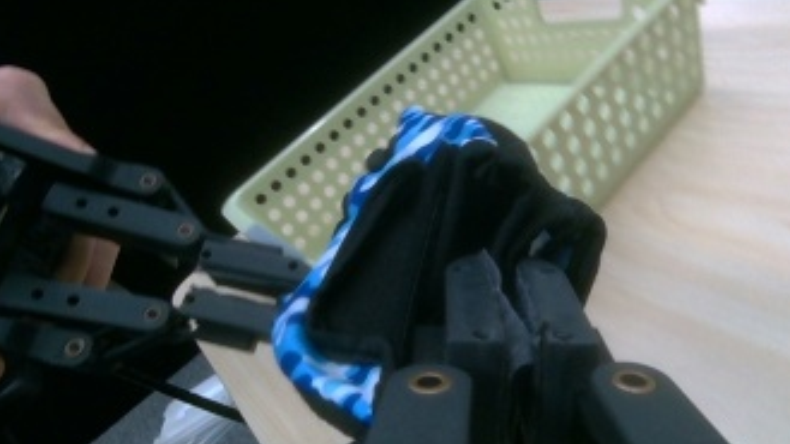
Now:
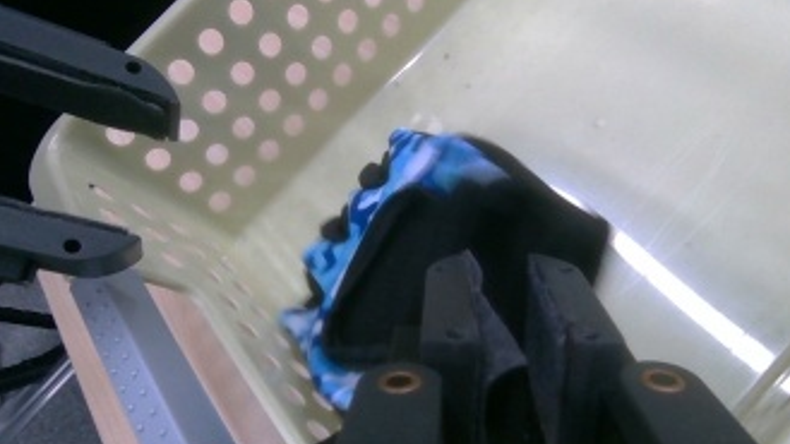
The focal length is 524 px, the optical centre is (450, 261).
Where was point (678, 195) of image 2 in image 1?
hidden
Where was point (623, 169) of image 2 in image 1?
hidden
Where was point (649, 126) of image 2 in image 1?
hidden
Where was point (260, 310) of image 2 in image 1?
hidden
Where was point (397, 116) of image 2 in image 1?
hidden
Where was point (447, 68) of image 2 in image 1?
hidden
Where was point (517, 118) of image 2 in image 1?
hidden
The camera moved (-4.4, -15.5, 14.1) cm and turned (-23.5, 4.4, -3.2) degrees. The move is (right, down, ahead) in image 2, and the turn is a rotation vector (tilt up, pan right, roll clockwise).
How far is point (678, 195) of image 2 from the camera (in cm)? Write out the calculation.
In image 1: hidden, so can't triangulate
Estimated depth ≈ 17.4 cm
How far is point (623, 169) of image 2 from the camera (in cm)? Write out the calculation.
In image 1: hidden, so can't triangulate
Estimated depth ≈ 18.5 cm
